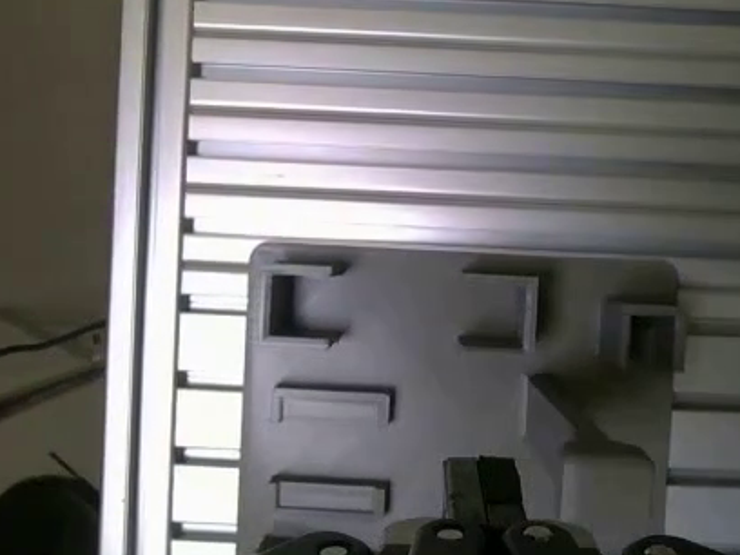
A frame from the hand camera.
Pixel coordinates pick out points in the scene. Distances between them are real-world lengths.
Compute the norm of the vector from the spot at pixel <265, 60> to the spot at pixel <256, 13>. Answer: About 2.4 centimeters apart.
How far into the scene is the spot at pixel <407, 205>, counting from the camera? Answer: Close to 36.5 centimeters.
How far from the camera would you say the spot at pixel <352, 136> is? Answer: Roughly 36.6 centimeters.
Give the depth of the spot at pixel <265, 60> relative to the camera. Answer: Roughly 36.8 centimeters.
So how far away from us is the spot at pixel <681, 75> in this picture? Answer: 35.2 centimeters.
Which is at a greater distance from the camera, the spot at pixel <9, 87> or the spot at pixel <256, 13>? Answer: Farther: the spot at pixel <9, 87>
Estimate the camera's range to the spot at pixel <87, 253>. Answer: Around 119.7 centimeters.
